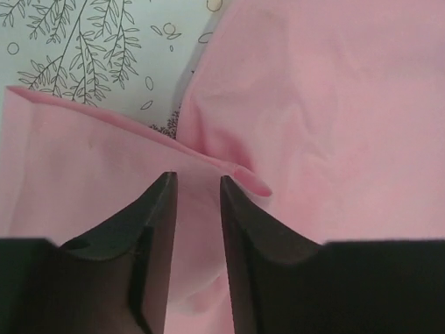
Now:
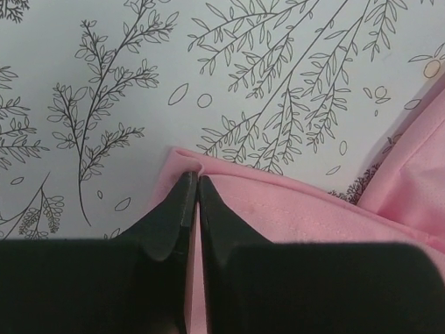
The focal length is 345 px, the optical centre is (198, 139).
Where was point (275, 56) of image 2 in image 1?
[61, 6]
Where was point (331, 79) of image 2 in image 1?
[117, 21]
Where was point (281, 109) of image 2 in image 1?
[80, 51]
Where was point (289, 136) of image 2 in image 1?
[94, 74]
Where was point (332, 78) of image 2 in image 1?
[117, 20]
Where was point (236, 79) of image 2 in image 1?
[34, 28]
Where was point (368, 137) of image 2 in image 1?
[171, 71]
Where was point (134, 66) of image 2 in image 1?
out of view
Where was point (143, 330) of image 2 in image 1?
on the gripper
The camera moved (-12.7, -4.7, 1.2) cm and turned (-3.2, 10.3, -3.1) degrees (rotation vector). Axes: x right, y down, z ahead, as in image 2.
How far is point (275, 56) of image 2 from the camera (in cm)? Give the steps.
In image 1: (61, 6)
Lens distortion: small
Without the rotation = (61, 6) rotated by (3.2, -10.3, 3.1) degrees = (-13, -41)
Parallax in x = -13 - 275 = -288 px
Pixels from centre = -13 - 198 = -211 px
Depth = (focal length * move right - pixels from centre * move ahead) / parallax = (345 * (-12.7) - (-211) * 1.2) / (-288) = (-4381.5 - (-253.2)) / (-288) = -4128.3 / (-288) = 14.3 cm
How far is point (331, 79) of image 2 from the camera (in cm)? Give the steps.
In image 1: (117, 21)
Lens distortion: small
Without the rotation = (117, 21) rotated by (3.2, -10.3, 3.1) degrees = (53, -15)
Parallax in x = 53 - 331 = -278 px
Pixels from centre = 53 - 198 = -145 px
Depth = (focal length * move right - pixels from centre * move ahead) / parallax = (345 * (-12.7) - (-145) * 1.2) / (-278) = (-4381.5 - (-174)) / (-278) = -4207.5 / (-278) = 15.1 cm
